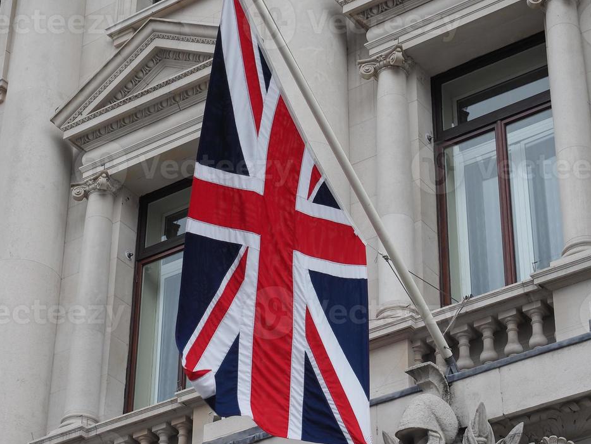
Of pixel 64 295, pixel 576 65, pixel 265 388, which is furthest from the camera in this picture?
pixel 64 295

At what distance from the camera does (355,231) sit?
1319 cm

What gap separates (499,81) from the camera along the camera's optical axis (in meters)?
16.6

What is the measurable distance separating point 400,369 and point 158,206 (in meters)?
5.53

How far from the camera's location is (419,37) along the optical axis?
16588mm

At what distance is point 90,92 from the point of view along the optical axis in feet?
62.6

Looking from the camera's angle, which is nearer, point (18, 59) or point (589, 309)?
point (589, 309)

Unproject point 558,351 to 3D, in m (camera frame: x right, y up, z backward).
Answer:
(2.08, -1.02, -12.39)

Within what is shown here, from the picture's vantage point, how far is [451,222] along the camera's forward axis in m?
16.0

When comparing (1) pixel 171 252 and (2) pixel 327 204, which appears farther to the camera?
(1) pixel 171 252

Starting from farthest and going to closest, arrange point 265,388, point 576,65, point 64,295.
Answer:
1. point 64,295
2. point 576,65
3. point 265,388

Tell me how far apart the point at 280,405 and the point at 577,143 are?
4213 millimetres

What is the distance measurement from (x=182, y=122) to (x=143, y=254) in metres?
1.64

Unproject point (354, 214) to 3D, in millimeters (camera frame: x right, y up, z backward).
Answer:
(605, 75, -15988)

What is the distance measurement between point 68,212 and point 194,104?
84.8 inches

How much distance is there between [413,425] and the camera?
12280mm

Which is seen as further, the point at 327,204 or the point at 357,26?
the point at 357,26

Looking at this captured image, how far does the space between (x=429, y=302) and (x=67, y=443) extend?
421cm

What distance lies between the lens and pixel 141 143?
18.5 meters

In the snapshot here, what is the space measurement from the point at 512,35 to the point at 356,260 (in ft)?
14.6

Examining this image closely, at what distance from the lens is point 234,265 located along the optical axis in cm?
1292

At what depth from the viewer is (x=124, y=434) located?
1624cm

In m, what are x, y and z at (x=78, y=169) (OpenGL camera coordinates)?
(-2.70, 0.66, -19.23)
